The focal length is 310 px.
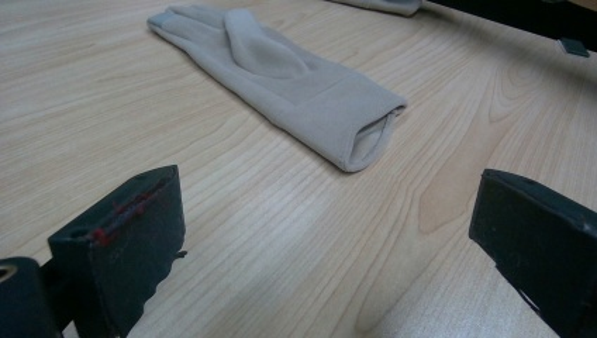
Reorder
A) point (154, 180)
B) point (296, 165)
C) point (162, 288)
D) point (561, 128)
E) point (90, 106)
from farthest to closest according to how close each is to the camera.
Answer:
point (561, 128) → point (90, 106) → point (296, 165) → point (162, 288) → point (154, 180)

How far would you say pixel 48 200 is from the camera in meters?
0.141

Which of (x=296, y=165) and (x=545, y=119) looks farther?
(x=545, y=119)

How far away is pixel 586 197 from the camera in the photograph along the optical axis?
174mm

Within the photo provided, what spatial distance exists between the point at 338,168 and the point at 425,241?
5.9 cm

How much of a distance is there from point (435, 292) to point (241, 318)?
0.261 ft

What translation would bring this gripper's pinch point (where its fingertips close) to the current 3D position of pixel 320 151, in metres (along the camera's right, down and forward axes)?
(0.003, -0.018, 0.067)

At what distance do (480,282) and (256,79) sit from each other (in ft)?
0.631

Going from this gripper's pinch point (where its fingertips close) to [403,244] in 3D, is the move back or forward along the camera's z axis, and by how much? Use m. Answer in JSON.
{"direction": "forward", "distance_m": 0.028}

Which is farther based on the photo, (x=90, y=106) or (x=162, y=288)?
(x=90, y=106)

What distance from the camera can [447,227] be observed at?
0.495 ft

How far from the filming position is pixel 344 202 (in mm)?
157

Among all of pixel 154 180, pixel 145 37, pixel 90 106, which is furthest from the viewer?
pixel 145 37

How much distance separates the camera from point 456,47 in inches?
12.43

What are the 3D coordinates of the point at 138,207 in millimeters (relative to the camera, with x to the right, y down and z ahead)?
(-34, 8, 66)

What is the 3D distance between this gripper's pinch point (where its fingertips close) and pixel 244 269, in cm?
4.9

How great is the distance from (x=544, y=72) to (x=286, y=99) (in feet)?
0.851

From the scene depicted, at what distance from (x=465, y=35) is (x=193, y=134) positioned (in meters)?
0.324

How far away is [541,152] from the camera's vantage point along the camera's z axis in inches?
7.91

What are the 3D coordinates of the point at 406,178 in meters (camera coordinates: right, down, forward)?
(0.061, 0.005, 0.173)

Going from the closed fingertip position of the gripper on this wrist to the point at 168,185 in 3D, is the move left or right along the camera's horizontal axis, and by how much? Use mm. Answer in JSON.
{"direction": "left", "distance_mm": 42}

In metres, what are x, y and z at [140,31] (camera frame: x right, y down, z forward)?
(-0.144, -0.125, 0.276)

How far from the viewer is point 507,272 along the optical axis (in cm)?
7.7

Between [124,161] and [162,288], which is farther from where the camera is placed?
[124,161]

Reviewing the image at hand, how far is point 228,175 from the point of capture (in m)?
0.162

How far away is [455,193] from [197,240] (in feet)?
0.447

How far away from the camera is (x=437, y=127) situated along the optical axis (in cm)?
21.1
